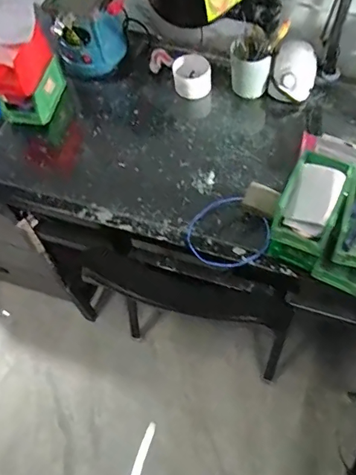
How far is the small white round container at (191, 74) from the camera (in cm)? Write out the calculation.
Endpoints: (192, 53), (192, 100)
Physical size ≈ 11.9 cm
Size in the image = 100 - 53 = 47 px
Focal length ≈ 440 px
Distance from the camera = focal length × physical size / size in the image = 440 × 11.9 / 47 = 111.4 cm
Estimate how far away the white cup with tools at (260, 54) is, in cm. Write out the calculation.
Endpoints: (284, 20), (254, 99)
Physical size ≈ 20.8 cm
Size in the image = √((284 - 254)² + (99 - 20)²) = 85 px
Distance from the camera = focal length × physical size / size in the image = 440 × 20.8 / 85 = 107.7 cm
